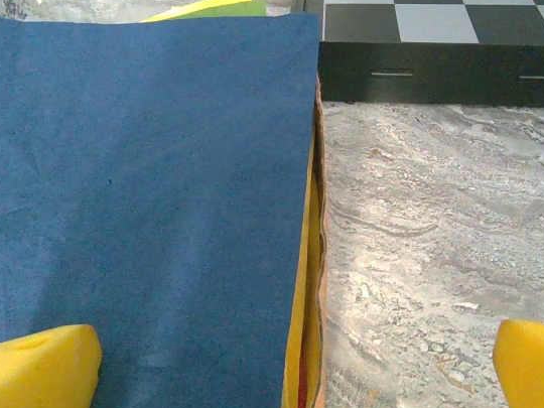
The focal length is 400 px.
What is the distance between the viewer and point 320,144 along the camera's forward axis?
0.479ft

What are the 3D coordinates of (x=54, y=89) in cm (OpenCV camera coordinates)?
(-8.6, -4.6, 15.9)

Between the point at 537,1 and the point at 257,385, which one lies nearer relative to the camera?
the point at 257,385

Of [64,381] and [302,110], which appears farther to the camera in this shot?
[302,110]

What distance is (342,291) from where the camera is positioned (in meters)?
0.164

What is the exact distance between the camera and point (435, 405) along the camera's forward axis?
0.448 feet

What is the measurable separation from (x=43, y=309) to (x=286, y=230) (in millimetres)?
67

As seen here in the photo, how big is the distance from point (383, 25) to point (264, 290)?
6.80 inches

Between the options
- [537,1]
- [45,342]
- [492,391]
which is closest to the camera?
[45,342]

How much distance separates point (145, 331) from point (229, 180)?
4.9cm

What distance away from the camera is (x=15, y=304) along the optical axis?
0.352 ft

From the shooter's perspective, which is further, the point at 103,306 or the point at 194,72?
the point at 194,72

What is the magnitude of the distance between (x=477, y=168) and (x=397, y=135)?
4.5 cm

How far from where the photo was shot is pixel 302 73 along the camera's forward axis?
0.491 ft

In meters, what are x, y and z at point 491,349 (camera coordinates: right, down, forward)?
(0.083, 0.055, 0.146)

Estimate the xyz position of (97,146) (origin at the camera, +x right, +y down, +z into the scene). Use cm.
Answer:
(-6.0, -2.0, 13.9)

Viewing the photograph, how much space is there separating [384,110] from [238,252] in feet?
0.518

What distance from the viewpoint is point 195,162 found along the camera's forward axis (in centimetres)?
12.9

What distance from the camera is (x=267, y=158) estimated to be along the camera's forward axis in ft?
0.416

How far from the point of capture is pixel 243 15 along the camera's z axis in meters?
0.178

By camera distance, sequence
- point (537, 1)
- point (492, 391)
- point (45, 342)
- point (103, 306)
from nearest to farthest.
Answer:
1. point (45, 342)
2. point (103, 306)
3. point (492, 391)
4. point (537, 1)

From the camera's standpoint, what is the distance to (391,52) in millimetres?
205

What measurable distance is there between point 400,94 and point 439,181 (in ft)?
0.201
